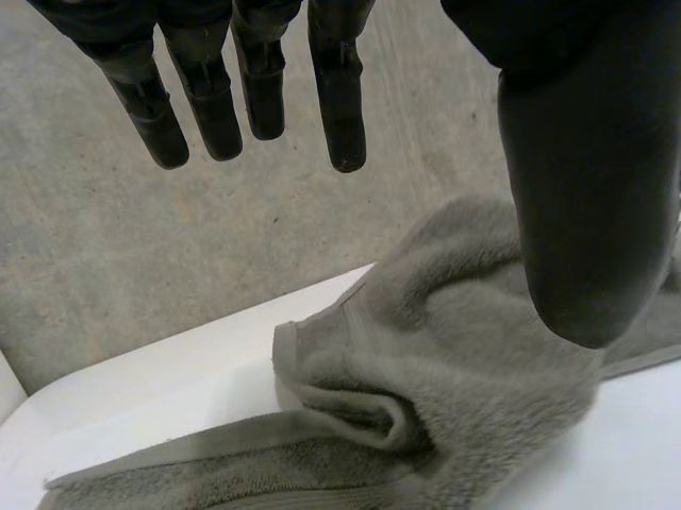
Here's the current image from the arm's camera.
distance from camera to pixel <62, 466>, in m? Approximately 0.324 m.
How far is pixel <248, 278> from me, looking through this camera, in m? Maybe 0.555 m.
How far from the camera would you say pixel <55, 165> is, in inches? Depth: 18.7 in.
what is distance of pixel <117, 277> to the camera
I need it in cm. Looks like 51.6 cm.
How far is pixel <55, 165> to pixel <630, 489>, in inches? Just about 22.7 in.
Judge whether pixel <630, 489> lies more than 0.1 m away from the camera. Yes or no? Yes.
